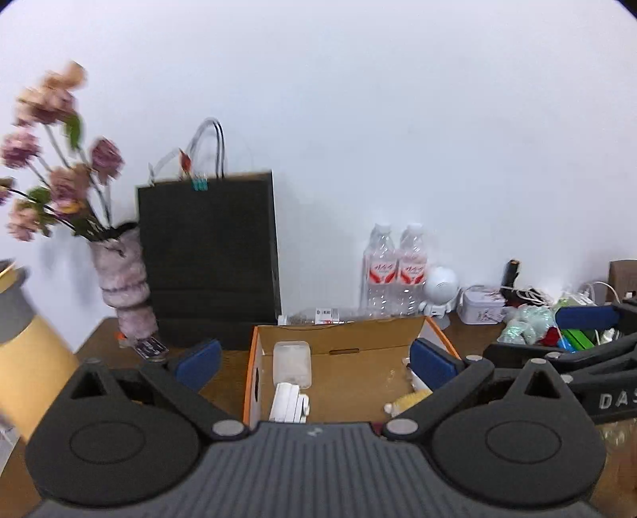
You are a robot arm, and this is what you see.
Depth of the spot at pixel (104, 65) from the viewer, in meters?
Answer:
Close to 0.407 m.
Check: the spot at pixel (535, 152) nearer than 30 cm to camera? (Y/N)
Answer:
N
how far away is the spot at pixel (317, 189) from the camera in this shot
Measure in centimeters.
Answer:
That's 56.3 cm.
